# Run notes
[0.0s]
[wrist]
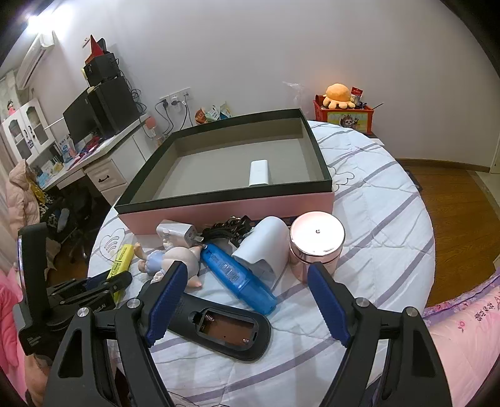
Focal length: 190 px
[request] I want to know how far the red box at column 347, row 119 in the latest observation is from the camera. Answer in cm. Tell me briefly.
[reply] Around 87.3 cm.
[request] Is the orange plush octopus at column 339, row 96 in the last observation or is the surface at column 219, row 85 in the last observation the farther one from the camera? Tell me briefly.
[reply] the surface at column 219, row 85 in the last observation
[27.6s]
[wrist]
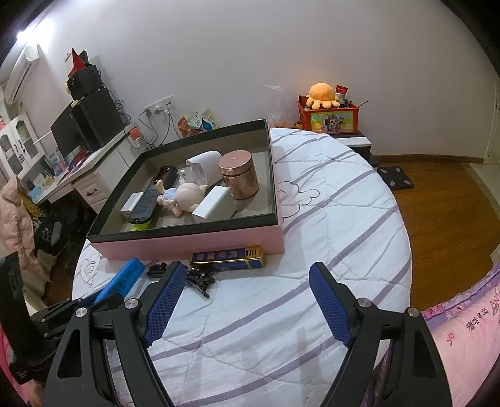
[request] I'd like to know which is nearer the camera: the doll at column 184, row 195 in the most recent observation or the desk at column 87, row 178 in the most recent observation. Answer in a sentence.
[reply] That's the doll.
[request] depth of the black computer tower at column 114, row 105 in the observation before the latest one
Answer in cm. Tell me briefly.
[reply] Roughly 85.6 cm.
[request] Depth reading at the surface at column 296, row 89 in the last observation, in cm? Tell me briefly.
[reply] Looks like 96.9 cm.
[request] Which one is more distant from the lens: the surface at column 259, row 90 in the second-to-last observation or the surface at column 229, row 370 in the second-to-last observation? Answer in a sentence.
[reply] It's the surface at column 259, row 90 in the second-to-last observation.
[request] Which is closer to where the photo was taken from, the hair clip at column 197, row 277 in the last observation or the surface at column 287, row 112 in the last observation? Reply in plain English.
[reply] The hair clip at column 197, row 277 in the last observation, I think.
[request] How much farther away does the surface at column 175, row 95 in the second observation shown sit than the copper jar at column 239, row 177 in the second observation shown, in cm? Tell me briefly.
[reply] By about 78.7 cm.
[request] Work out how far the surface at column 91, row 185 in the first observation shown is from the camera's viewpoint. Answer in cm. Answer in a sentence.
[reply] The surface at column 91, row 185 in the first observation shown sits about 147.3 cm away.
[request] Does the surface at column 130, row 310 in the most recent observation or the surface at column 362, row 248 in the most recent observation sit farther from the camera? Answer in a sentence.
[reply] The surface at column 362, row 248 in the most recent observation lies farther out.
